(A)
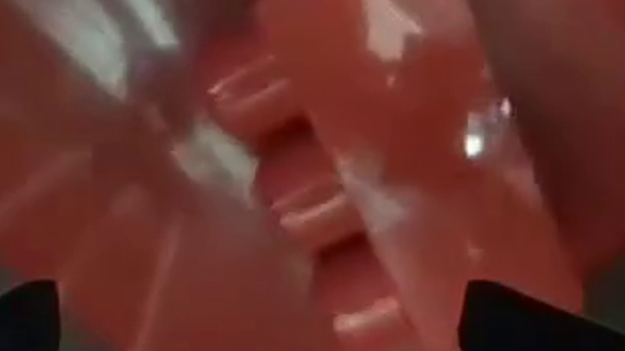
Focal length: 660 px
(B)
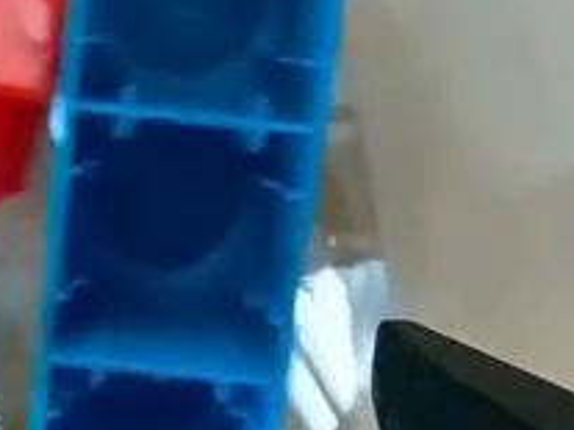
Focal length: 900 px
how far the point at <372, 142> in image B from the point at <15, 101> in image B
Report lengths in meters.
0.072 m
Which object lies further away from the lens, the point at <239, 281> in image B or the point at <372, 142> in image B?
the point at <372, 142> in image B
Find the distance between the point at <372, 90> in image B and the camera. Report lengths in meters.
0.176 m
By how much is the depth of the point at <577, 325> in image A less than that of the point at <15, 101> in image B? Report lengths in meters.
0.042 m
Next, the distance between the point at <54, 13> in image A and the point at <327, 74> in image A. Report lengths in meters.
0.075 m
